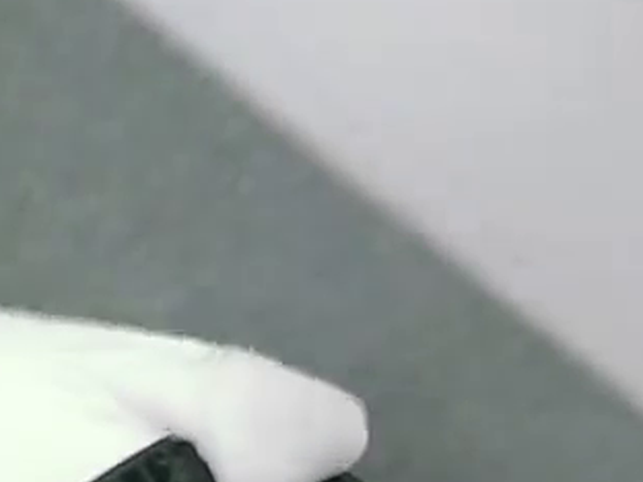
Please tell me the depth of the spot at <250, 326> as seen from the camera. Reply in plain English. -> Estimated at 16.0 inches.
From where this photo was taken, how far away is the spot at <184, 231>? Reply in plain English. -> 16.1 inches or so.
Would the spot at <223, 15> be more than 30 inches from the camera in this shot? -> Nope.
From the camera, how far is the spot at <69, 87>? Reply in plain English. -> 16.0 inches, roughly.
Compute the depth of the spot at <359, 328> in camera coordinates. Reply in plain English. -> It's 17.1 inches away.
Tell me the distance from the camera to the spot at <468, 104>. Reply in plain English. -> 16.3 inches or so.
